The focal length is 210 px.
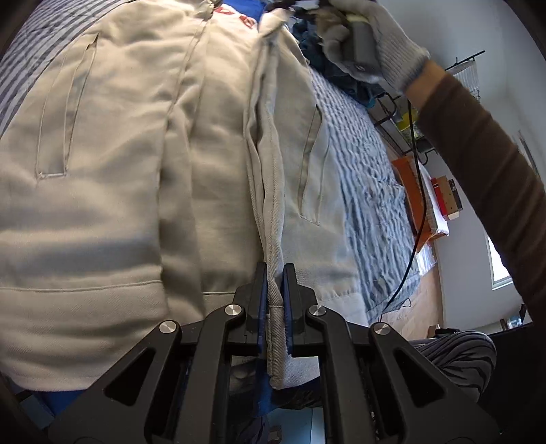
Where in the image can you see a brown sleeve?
(484, 164)

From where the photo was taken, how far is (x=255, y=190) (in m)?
0.142

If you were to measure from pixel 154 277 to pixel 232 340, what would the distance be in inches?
1.81

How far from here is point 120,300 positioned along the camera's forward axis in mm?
68

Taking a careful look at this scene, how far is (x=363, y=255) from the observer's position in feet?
0.812

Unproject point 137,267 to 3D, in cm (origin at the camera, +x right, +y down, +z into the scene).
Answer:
(-6.1, 2.3, 7.8)

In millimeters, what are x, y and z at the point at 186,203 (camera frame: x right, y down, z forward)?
(-49, -7, 111)

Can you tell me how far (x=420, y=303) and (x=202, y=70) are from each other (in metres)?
2.157

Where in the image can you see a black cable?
(424, 204)

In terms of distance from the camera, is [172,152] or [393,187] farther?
[393,187]

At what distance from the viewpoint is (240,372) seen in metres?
0.099

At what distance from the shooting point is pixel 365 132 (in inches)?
17.56

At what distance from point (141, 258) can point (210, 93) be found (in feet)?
0.478

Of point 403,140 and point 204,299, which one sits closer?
point 204,299

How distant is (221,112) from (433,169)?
3.647m

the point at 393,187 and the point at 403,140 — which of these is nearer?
the point at 393,187

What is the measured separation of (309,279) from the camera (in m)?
0.143

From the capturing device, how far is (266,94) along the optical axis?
0.171 metres

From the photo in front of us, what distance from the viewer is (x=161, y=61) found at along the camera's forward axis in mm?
124
